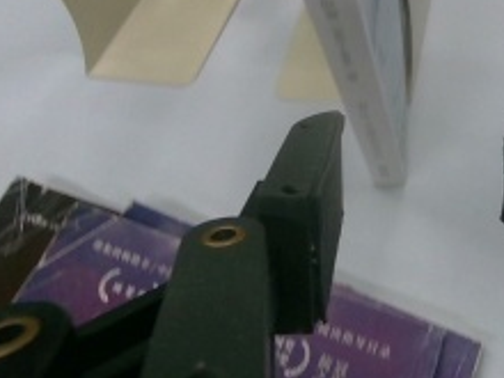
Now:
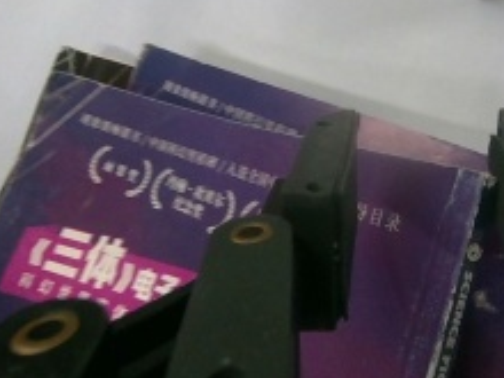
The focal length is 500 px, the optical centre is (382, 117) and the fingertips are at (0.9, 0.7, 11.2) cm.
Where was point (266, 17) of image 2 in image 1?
[215, 177]
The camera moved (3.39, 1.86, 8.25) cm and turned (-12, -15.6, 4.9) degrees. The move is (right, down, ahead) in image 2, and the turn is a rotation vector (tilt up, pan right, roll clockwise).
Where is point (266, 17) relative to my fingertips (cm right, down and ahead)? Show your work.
Same point in image 1: (215, 177)
Lens distortion: small
Without the rotation = (215, 177) rotated by (12, 15.6, -4.9) degrees = (359, 79)
Shift in x = 359 − 266 = 93 px
Pixels from centre = 359 − 382 = -23 px
Depth = (focal length × move right − pixels from centre × move ahead) / shift = (500 × 3.39 − (-23) × 8.25) / 93 = (1695 − (-189.75)) / 93 = 1884.75 / 93 = 20.3 cm
Right of the camera = (x − centre x) × depth / focal length = (266 − 382) × 20.3 / 500 = -4.7 cm
Down from the camera = (y − centre y) × depth / focal length = (17 − 117) × 20.3 / 500 = -4.1 cm
From the fingertips = (right, down, depth) − fingertips = (-4.7, -4.1, 20.3) − (0.9, 0.7, 11.2) = (-5.6, -4.8, 9.1) cm
Would closing now pinch that exact spot? no
